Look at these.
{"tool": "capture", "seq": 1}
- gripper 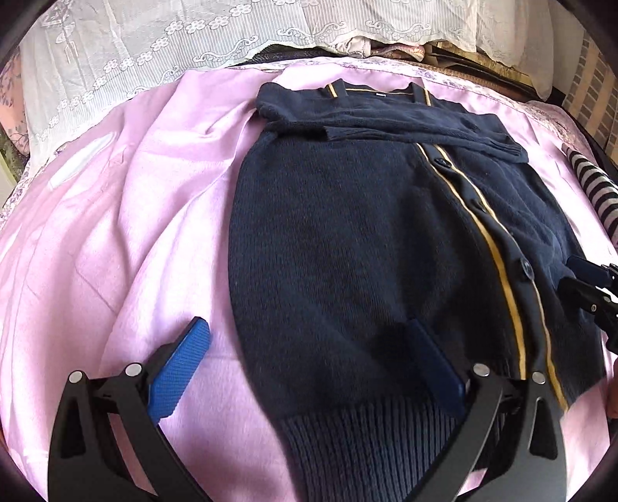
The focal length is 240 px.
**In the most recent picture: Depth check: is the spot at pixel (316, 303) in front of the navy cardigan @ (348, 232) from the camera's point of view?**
yes

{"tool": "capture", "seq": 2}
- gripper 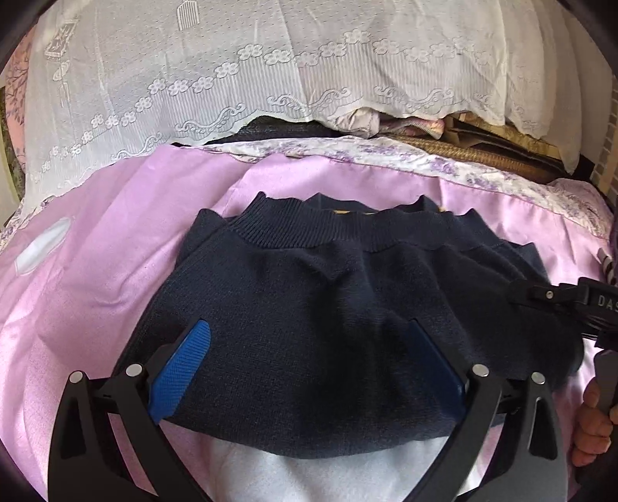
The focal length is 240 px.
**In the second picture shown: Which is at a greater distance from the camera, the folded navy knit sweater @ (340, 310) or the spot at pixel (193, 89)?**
The spot at pixel (193, 89).

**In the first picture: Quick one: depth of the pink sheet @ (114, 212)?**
It's about 132 millimeters away.

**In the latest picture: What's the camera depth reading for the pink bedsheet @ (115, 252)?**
185 millimeters.

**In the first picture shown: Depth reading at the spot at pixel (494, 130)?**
233 millimeters.

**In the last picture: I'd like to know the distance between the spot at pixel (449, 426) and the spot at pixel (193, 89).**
Just about 631 millimeters.

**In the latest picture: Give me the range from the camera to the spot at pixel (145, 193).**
The spot at pixel (145, 193) sits about 270 millimeters away.

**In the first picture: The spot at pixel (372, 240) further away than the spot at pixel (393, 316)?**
yes

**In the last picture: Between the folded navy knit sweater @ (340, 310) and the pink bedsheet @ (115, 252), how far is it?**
Roughly 224 millimeters.

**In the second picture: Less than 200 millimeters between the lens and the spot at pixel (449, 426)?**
yes

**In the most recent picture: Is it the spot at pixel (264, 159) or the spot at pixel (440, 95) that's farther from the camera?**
The spot at pixel (440, 95), by depth.

